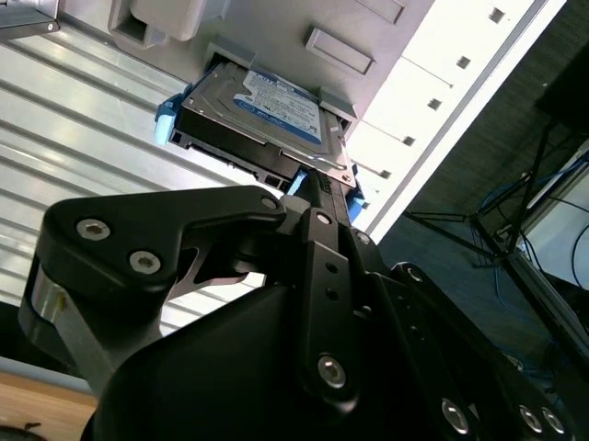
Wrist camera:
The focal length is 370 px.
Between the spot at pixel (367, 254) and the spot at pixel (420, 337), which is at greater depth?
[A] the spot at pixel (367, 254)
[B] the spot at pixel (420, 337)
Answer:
A
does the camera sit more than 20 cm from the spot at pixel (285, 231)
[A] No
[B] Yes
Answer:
A
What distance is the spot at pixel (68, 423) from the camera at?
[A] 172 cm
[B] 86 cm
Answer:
B
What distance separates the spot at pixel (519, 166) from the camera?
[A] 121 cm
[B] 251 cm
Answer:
A
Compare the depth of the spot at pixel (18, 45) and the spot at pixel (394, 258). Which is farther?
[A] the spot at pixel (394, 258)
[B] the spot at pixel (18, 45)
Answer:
A
